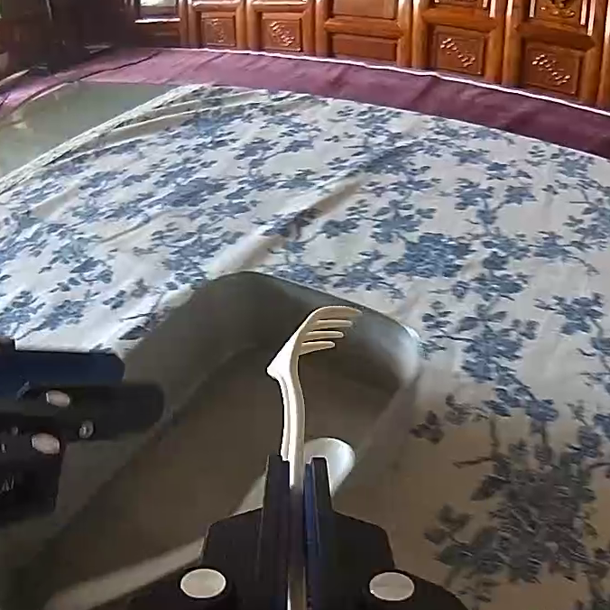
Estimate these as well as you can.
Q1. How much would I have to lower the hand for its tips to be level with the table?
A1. 11 centimetres

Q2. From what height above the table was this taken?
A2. 23 centimetres

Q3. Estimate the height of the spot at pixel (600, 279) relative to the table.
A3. 0 centimetres

